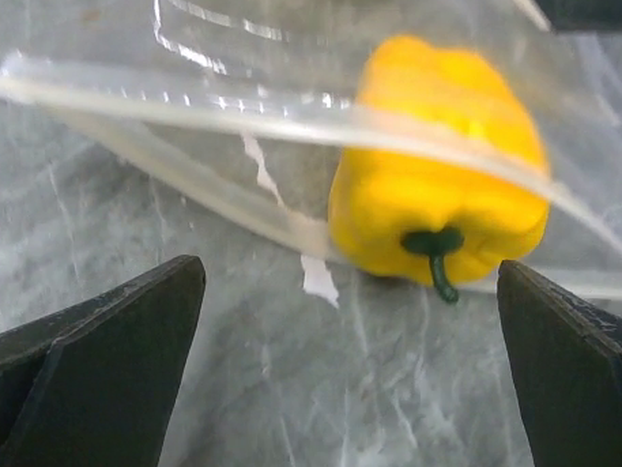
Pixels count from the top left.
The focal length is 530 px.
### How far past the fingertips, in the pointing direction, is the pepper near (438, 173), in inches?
roughly 1in

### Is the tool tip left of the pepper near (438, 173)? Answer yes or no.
yes

